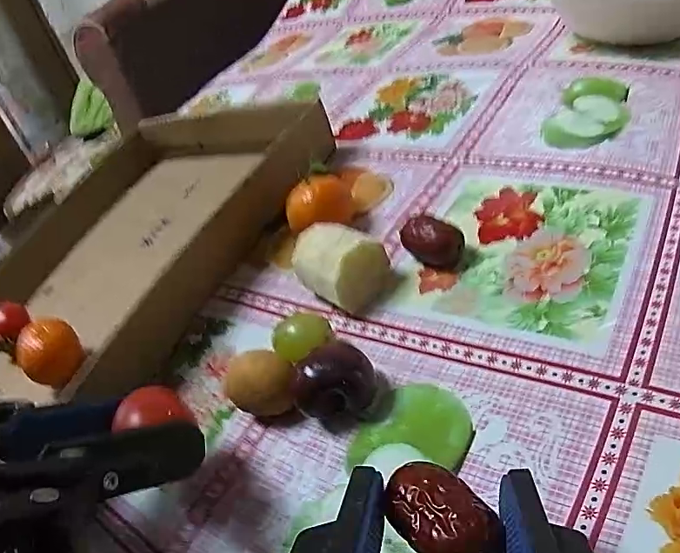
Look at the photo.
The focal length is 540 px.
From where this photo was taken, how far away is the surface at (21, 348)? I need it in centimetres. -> 24.6 centimetres
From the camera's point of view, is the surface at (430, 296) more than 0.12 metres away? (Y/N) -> Y
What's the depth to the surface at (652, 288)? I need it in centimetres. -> 17.5 centimetres
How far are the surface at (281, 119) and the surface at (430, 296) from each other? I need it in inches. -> 7.4 inches
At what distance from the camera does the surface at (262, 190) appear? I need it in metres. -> 0.286 metres
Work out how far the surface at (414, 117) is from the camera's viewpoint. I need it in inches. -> 13.3 inches
